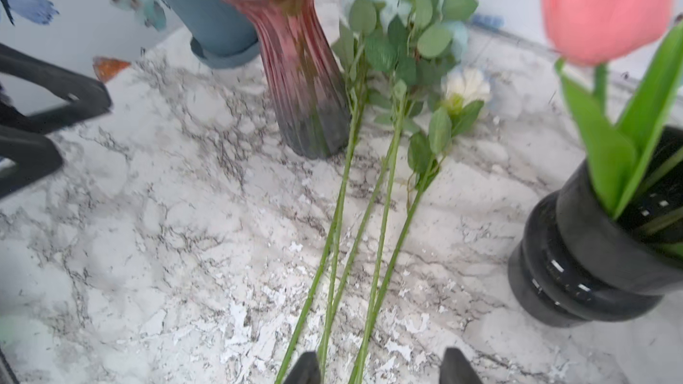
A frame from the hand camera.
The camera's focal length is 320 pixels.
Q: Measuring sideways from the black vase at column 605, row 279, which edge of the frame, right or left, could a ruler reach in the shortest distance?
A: Right
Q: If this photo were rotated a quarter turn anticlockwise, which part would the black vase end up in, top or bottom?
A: Top
